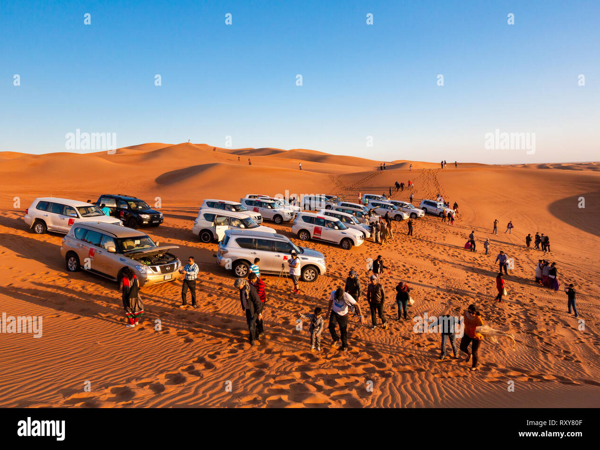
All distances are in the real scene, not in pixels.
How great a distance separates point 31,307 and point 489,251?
24.8 m

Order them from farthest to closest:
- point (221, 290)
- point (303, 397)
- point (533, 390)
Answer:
point (221, 290), point (533, 390), point (303, 397)

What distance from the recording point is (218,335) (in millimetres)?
8404

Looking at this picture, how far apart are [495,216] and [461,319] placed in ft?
98.6

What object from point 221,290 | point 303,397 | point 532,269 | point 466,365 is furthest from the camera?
point 532,269

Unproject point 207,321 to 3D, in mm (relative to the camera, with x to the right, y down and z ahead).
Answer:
(-2650, 2764, 9145)

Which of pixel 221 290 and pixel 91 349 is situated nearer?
pixel 91 349

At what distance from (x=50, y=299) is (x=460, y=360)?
38.8 ft

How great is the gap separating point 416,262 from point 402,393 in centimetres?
1234

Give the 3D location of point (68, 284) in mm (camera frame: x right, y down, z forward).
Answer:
(-7768, 1999, 10735)

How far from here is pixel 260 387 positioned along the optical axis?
6018mm

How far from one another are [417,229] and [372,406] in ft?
77.7

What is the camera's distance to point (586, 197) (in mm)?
41034

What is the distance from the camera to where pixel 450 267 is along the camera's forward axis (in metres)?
17.8

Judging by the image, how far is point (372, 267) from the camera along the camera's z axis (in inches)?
536

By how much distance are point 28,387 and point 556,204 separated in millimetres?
50784

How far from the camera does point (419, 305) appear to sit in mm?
12105

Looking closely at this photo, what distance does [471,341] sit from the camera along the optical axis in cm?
870

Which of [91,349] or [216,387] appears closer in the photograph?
[216,387]

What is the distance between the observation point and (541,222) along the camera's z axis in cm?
3368

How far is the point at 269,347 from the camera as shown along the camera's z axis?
799 cm

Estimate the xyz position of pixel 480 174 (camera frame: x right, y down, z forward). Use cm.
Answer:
(3104, -868, 5506)

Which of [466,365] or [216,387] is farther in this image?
[466,365]
